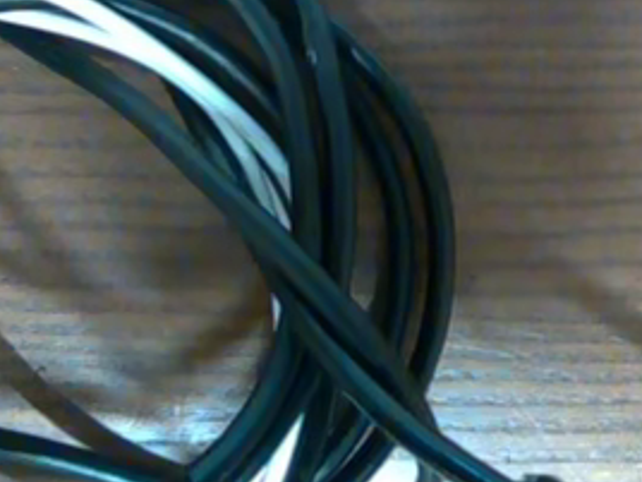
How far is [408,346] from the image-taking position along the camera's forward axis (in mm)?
133

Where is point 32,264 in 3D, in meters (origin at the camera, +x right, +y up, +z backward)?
(-0.050, -0.004, -0.137)

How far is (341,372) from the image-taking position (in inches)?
4.63

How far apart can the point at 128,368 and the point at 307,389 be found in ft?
0.115

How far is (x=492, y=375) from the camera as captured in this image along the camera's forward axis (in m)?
0.135

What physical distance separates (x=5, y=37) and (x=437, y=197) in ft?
0.248

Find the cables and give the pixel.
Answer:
(307, 77)

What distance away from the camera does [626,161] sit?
0.431ft

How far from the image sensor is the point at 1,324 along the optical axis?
13.8 centimetres

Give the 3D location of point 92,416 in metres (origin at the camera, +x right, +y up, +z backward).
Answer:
(-0.040, -0.031, -0.139)

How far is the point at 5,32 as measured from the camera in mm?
129

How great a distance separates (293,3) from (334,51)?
0.033 feet

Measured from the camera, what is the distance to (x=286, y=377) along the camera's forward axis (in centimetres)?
12.3

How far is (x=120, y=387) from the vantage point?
138 millimetres

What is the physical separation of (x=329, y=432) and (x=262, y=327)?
0.071 feet
